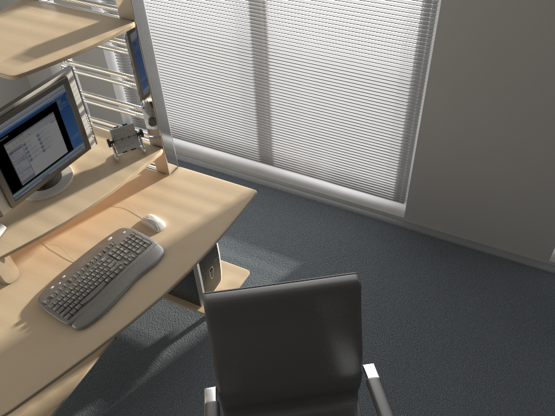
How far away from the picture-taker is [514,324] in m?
2.82

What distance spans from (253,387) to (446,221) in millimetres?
1766

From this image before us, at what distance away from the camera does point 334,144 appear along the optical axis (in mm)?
3293

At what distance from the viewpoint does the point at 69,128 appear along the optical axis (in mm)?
2289

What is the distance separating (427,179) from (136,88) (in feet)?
5.22

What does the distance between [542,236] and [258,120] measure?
1.70 m

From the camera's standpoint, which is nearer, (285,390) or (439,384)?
(285,390)

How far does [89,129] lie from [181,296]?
93cm

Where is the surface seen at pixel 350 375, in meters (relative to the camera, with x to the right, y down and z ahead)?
(0.24, 0.56, 1.88)

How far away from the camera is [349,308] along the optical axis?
5.80 feet

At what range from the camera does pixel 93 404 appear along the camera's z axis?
8.51ft

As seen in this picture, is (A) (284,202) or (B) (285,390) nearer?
(B) (285,390)

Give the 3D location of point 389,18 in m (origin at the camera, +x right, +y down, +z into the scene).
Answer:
(0.52, -0.87, 2.64)

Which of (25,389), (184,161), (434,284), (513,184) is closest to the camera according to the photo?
(25,389)

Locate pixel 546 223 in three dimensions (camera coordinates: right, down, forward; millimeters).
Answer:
(1372, 79, 2897)

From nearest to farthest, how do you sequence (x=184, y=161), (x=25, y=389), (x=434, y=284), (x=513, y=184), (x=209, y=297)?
(x=209, y=297)
(x=25, y=389)
(x=513, y=184)
(x=434, y=284)
(x=184, y=161)

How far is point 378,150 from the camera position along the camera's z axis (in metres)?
3.17

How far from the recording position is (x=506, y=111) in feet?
8.56

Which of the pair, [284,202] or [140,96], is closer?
[140,96]

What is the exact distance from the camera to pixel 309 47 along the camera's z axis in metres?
2.95

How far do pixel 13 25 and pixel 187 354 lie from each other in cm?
163

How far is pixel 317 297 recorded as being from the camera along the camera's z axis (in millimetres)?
1733

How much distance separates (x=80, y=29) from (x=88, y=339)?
111 cm
